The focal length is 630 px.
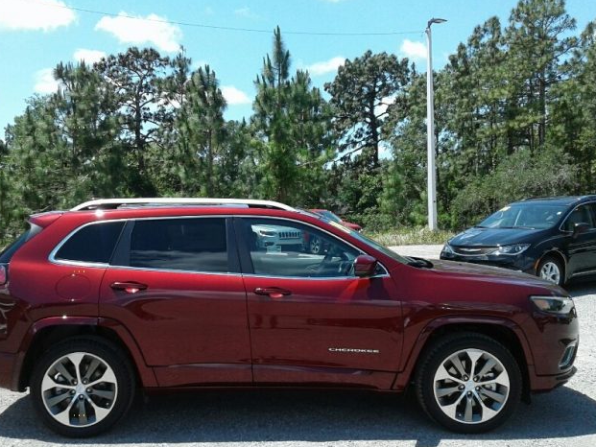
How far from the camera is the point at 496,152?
47812mm

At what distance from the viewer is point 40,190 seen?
33300 mm

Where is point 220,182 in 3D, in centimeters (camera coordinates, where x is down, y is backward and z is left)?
(-231, -3550, 441)

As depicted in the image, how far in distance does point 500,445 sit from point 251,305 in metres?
1.91

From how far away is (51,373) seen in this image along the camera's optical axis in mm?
4287

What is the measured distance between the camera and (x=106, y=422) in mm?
4322

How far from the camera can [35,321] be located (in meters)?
4.30

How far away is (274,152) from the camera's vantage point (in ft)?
116

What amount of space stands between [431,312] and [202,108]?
104 ft

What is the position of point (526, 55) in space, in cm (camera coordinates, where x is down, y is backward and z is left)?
(-1145, -4371, -1549)

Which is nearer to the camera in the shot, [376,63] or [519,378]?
[519,378]

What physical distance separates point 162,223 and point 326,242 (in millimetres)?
1213

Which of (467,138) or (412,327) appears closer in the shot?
(412,327)

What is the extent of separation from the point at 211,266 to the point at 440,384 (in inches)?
71.0

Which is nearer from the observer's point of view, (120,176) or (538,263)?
(538,263)

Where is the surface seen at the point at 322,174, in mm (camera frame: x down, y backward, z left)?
(-2964, -37902, -1479)

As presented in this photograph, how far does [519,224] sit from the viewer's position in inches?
424

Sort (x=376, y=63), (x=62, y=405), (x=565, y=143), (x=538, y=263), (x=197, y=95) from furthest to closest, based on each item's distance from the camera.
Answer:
(x=376, y=63), (x=565, y=143), (x=197, y=95), (x=538, y=263), (x=62, y=405)

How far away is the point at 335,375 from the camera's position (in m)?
4.39

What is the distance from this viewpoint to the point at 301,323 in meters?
4.36

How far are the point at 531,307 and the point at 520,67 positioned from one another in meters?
43.0

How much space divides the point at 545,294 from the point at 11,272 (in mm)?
3851

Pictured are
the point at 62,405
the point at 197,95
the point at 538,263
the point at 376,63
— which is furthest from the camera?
the point at 376,63
